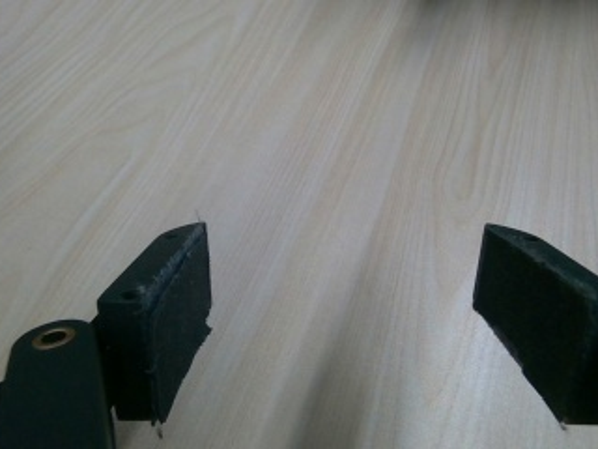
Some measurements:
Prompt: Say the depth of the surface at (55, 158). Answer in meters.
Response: Roughly 0.201 m.

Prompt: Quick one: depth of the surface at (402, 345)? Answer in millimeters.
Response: 155 mm.

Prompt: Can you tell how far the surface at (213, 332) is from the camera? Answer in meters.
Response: Around 0.156 m.

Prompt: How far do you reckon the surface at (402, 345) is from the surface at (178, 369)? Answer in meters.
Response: ~0.100 m

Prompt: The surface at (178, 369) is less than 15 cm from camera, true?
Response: yes

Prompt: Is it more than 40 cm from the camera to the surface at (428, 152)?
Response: no

